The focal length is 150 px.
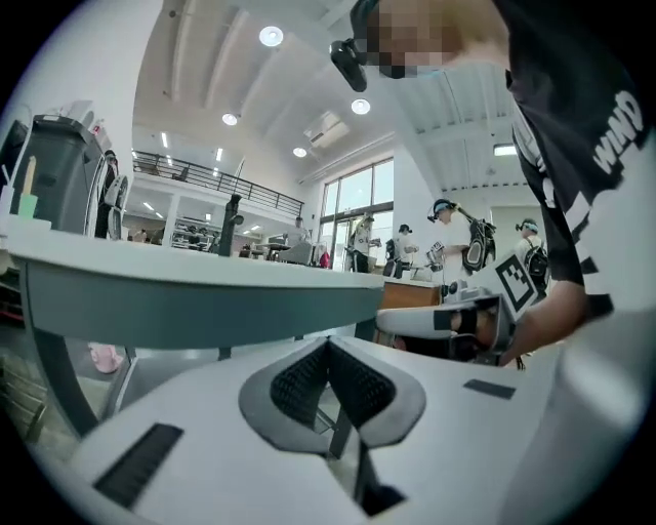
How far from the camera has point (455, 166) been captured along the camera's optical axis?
2.25m

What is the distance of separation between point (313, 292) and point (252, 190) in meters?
6.44

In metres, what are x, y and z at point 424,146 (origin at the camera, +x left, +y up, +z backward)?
(-1.527, 1.843, -1.856)

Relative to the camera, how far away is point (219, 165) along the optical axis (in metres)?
4.40

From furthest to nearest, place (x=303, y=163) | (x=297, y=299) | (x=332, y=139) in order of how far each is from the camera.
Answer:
1. (x=303, y=163)
2. (x=332, y=139)
3. (x=297, y=299)

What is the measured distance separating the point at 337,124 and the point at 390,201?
2978 millimetres

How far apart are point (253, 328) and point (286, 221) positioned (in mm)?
6431

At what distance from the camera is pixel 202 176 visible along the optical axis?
13.035 ft

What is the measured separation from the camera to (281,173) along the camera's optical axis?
5830 millimetres

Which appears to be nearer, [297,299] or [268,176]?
[297,299]

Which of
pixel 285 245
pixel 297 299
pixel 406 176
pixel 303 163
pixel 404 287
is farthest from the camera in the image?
pixel 303 163

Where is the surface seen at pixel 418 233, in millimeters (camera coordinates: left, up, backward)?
(-2211, 721, -3421)

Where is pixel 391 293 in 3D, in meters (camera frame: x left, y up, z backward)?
(-0.468, -0.230, -1.088)

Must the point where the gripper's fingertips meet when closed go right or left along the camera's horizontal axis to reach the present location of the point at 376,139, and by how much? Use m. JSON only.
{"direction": "right", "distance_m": 1.504}

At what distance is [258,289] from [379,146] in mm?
5864

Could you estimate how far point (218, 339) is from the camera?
157mm

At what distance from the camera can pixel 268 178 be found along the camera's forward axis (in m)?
5.57

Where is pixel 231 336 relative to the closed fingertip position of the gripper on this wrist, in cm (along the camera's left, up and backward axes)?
(13.1, -4.1, -5.6)

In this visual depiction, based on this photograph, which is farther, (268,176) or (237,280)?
(268,176)

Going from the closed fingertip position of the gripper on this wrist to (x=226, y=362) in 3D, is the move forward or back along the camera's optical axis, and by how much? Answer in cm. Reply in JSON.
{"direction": "back", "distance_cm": 4.1}

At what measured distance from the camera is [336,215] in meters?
5.58

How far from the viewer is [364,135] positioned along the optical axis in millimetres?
4185

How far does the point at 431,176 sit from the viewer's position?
2.49 meters

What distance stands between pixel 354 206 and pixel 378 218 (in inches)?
42.69

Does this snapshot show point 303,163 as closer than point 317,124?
No

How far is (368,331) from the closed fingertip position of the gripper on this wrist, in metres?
0.34

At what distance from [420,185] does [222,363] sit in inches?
182.46
